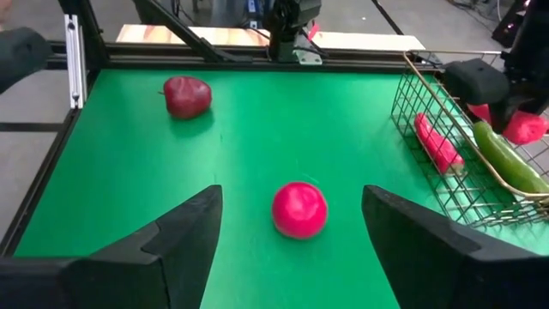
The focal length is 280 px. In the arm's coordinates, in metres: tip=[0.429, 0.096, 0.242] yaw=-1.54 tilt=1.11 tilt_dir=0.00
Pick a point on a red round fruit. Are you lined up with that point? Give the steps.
Red round fruit: at (299, 209)
Spot straight below the gripper: below the picture
Error right in the picture ≈ 0.031 m
Error up in the picture ≈ 0.114 m
Picture right, in the arm's axes = (cos(yaw), sin(yaw)) = (cos(-1.54), sin(-1.54)) = (0.031, -1.000)
Picture up, in the arm's axes = (-sin(yaw), cos(yaw)) = (1.000, 0.031)
Move = error right × picture right + error up × picture up = 0.031 × (0.031, -1.000) + 0.114 × (1.000, 0.031) = (0.115, -0.027) m
Target = tip + move = (0.429, 0.096) + (0.115, -0.027) = (0.544, 0.069) m
Distance to move = √(0.115² + (-0.027)²) = 0.118 m
Lined up (within 0.02 m)? 0.118 ≥ 0.02, so no
